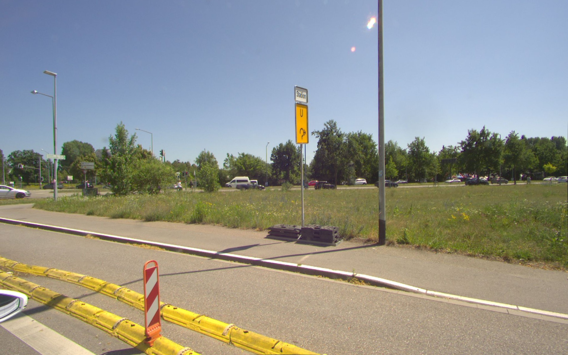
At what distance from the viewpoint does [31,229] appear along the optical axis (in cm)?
1004

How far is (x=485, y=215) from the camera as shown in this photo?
10.2 m

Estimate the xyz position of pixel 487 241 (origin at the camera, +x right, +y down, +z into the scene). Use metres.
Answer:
(4.27, 1.18, 6.11)

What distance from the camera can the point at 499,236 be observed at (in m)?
6.69

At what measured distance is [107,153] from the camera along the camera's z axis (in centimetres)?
2431

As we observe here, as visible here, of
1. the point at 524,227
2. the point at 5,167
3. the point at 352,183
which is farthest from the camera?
the point at 5,167

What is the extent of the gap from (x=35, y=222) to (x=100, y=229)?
4.03 metres

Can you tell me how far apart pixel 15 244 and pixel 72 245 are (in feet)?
5.28

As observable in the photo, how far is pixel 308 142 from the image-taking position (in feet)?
23.9

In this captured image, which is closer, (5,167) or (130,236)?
(130,236)

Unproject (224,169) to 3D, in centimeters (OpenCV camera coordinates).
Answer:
(-1470, -311, 7107)

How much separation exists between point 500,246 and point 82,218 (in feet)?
45.4

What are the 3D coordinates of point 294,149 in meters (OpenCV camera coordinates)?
(2.41, -7.52, 68.35)

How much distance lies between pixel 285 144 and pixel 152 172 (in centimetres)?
4544

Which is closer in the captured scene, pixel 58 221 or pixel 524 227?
pixel 524 227

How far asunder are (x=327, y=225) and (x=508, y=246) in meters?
3.74

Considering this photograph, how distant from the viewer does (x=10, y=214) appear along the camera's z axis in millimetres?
13754

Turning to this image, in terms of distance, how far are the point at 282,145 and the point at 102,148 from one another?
157ft

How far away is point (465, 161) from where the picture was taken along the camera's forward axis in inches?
2122

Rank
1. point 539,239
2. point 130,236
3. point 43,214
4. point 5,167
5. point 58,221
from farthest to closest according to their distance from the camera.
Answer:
point 5,167, point 43,214, point 58,221, point 130,236, point 539,239

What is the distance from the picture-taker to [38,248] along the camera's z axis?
7028 mm

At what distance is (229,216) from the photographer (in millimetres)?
9609

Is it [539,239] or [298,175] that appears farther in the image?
[298,175]
